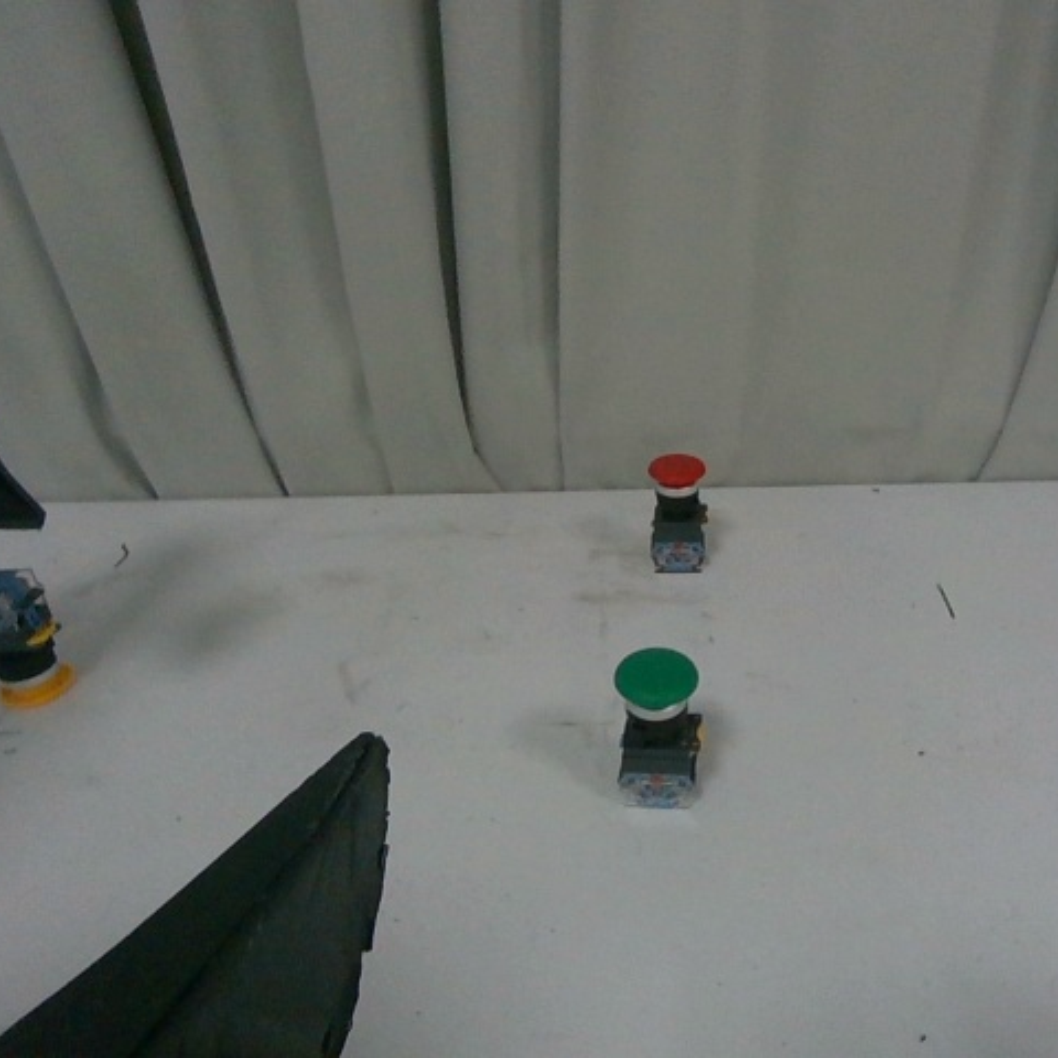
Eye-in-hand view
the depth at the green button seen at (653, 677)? From the lens, the green button seen at (653, 677) is about 39.5 cm away.
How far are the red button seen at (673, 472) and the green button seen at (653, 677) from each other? The vector from the red button seen at (673, 472) to the green button seen at (653, 677) has a length of 21.0 cm.
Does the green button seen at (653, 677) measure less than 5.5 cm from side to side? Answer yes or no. Yes.
